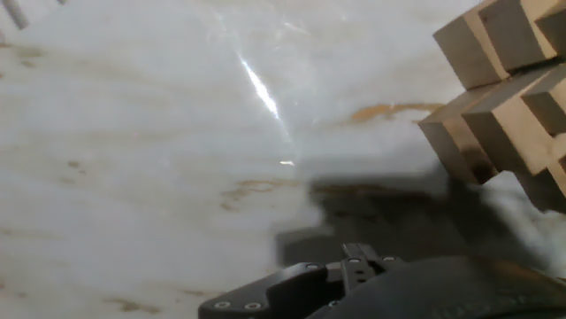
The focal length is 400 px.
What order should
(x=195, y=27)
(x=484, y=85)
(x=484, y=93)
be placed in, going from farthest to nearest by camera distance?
1. (x=195, y=27)
2. (x=484, y=85)
3. (x=484, y=93)

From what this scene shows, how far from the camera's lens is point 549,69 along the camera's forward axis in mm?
254

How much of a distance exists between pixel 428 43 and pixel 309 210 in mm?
184

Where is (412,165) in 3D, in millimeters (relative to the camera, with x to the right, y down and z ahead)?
(114, 4, 368)

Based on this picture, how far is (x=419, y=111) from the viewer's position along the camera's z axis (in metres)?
0.364

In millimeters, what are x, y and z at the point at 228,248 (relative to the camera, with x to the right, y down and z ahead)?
(-56, 82, 375)

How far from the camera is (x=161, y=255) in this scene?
1.233 ft

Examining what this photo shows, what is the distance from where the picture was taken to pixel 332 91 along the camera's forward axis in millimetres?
363

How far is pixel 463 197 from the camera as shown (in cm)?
36.9

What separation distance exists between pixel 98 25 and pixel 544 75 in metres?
0.355

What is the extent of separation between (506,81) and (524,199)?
13.1 centimetres

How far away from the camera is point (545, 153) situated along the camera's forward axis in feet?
0.840

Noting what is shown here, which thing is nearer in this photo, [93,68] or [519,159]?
[519,159]

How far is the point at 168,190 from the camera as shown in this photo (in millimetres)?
371

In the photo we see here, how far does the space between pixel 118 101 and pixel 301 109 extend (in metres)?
0.167

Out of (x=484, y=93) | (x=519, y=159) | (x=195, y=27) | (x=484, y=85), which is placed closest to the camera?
(x=519, y=159)

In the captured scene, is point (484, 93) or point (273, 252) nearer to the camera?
point (484, 93)

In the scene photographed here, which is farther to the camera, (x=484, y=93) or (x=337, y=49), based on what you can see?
(x=337, y=49)

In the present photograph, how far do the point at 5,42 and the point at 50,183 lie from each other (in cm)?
13.4

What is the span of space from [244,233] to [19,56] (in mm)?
260

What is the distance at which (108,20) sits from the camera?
0.360 m

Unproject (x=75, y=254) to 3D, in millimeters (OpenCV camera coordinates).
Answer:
(-200, 88, 376)

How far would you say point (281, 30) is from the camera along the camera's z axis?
35.9 centimetres
